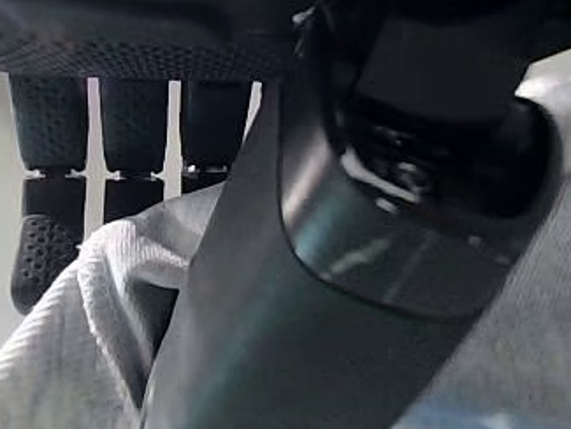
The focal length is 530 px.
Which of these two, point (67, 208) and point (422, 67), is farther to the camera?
point (67, 208)

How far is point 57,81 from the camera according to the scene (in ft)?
0.368

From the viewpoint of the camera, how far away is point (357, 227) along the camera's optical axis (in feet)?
0.206

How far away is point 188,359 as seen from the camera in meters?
0.086

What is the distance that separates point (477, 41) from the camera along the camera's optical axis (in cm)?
6.5

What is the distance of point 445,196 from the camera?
65 millimetres

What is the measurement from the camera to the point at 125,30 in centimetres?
6.6

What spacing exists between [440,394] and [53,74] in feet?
0.313

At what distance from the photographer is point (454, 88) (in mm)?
69

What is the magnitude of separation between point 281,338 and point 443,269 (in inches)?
0.88

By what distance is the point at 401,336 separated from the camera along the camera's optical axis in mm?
75

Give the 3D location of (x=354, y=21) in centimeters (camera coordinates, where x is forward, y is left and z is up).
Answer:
(6.6, -0.8, 2.4)

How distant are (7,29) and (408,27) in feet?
0.171

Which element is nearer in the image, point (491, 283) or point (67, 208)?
point (491, 283)

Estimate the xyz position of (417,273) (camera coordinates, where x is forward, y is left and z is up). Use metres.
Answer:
(0.067, -0.015, -0.007)

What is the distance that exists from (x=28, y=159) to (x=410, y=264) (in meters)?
0.102

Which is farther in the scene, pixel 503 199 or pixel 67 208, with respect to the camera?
pixel 67 208

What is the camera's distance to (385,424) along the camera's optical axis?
0.088m

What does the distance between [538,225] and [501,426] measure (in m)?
0.063

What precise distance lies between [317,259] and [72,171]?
9.5cm

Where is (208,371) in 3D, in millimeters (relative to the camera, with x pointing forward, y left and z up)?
(83, 12, -24)
